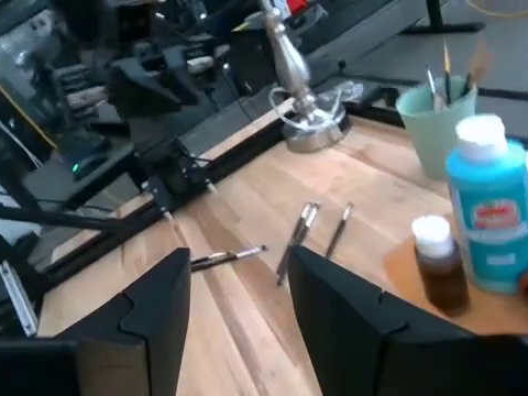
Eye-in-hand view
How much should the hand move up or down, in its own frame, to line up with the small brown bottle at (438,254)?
In the gripper frame, the vertical correction needed to align with the small brown bottle at (438,254) is 8.6 centimeters down.
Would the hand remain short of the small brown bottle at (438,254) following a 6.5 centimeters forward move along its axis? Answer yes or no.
Yes.
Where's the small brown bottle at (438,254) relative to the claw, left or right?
To center on the small brown bottle at (438,254), the arm must translate right.
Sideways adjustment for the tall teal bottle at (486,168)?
Centering the tool tip on the tall teal bottle at (486,168) calls for a sideways translation of 18.6 centimeters to the right.
